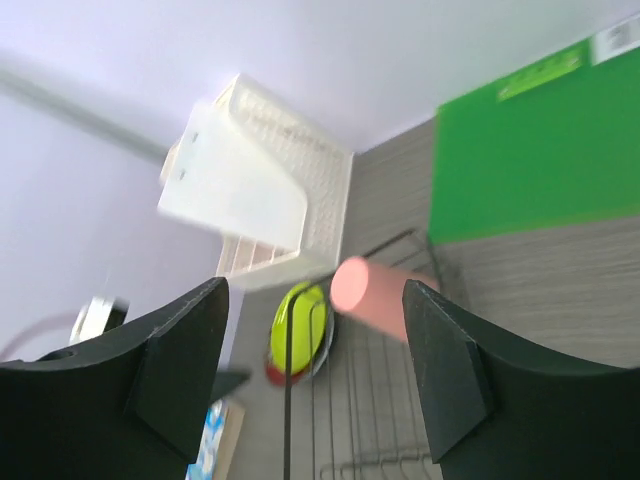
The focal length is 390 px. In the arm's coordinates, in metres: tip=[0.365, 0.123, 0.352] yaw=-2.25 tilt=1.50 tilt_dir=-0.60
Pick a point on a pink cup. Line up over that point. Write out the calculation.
Pink cup: at (367, 289)
Where the gripper would land: (618, 403)
Offset right in the image ≈ -0.141 m
Offset up in the image ≈ 0.112 m
Image right, in the arm's axes = (cos(yaw), sin(yaw)) = (cos(-2.25), sin(-2.25)) = (-0.628, -0.778)
Image up, in the arm's axes = (-sin(yaw), cos(yaw)) = (0.778, -0.628)
Move = offset right × image right + offset up × image up = -0.141 × (-0.628, -0.778) + 0.112 × (0.778, -0.628) = (0.176, 0.039) m
Goal = tip + move = (0.365, 0.123) + (0.176, 0.039) = (0.541, 0.162) m
Length of the move = √(0.176² + 0.039²) = 0.180 m
Already lined up (within 0.02 m)? 0.180 ≥ 0.02, so no
